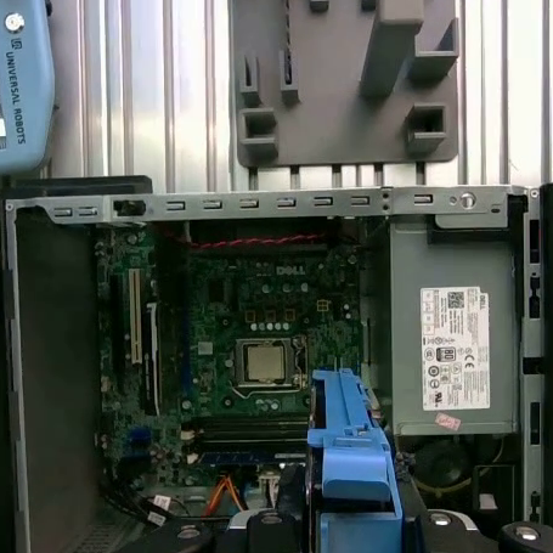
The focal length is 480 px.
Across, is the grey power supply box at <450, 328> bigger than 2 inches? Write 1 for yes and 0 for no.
1
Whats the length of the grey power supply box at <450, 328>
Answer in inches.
5.4
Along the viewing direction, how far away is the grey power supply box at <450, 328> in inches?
11.9
